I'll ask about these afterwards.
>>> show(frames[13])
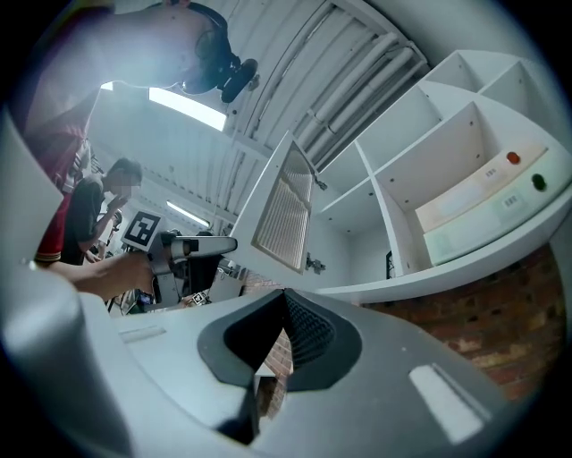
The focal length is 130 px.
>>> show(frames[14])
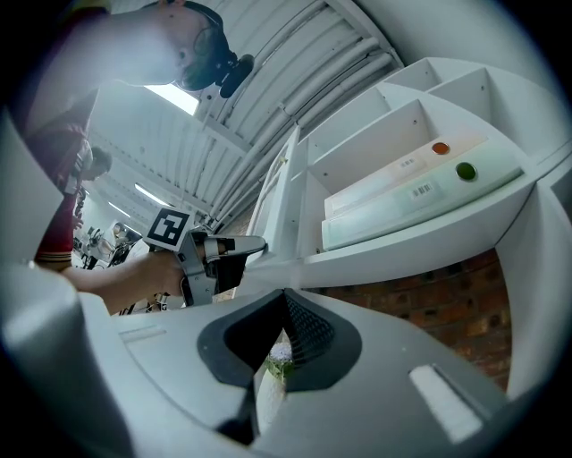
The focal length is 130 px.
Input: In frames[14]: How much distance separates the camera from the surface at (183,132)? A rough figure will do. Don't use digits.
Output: Five feet
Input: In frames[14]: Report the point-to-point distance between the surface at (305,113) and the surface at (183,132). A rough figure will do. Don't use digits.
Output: Six feet
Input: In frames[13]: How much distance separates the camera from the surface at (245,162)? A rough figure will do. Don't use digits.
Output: Six feet
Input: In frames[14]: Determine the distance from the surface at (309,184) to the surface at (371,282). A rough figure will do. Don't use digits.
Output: One foot
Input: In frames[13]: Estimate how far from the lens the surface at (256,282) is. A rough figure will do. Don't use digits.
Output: Five feet
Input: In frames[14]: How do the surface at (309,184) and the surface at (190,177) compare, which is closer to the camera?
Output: The surface at (309,184)
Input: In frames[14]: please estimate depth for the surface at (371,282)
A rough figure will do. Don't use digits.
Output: One foot
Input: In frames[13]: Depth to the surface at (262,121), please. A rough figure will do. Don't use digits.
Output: Four feet
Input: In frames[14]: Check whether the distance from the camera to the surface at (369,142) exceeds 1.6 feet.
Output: No
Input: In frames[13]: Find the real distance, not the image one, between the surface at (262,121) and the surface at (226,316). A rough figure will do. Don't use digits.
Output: Six feet
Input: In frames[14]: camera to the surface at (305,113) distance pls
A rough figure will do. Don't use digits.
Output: Three feet
